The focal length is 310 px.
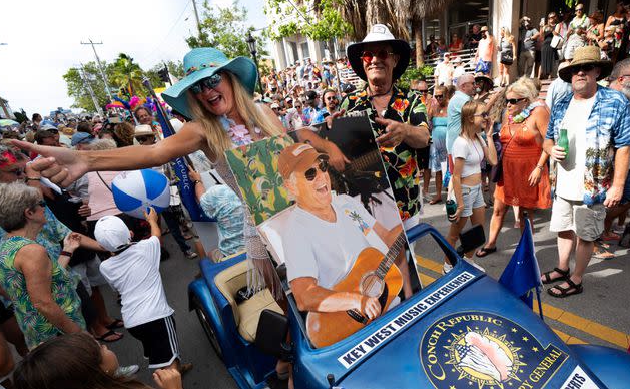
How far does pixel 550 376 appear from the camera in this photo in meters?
1.35

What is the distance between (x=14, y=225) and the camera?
2.26 m

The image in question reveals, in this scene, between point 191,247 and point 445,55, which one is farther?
point 445,55

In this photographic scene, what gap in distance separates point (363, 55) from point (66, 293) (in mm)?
3039

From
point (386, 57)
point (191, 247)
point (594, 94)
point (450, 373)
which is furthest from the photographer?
point (191, 247)

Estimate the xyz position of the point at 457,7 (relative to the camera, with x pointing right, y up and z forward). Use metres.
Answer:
(6.91, 9.08, 15.25)

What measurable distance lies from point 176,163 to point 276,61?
3384 cm

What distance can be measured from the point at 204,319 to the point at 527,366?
2.63 m

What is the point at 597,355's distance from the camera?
157 centimetres

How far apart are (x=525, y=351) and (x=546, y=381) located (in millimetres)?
124

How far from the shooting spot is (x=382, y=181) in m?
1.78

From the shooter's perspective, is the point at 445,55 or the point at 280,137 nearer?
the point at 280,137

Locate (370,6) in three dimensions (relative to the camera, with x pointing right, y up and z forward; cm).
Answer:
(225, 767, 1278)

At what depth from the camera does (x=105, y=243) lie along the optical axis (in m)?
2.50

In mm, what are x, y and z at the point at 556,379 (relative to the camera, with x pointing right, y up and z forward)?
(1019, -780, 1336)

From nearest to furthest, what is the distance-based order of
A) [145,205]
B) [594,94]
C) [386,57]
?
[386,57] < [594,94] < [145,205]

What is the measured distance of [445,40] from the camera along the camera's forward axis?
1588 cm

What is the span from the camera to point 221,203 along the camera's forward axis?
10.1 ft

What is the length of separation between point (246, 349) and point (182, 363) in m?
1.26

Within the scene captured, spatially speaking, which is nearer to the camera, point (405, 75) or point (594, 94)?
point (594, 94)

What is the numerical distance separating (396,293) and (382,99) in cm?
135

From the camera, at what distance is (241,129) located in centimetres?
203

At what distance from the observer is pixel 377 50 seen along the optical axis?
7.13 feet
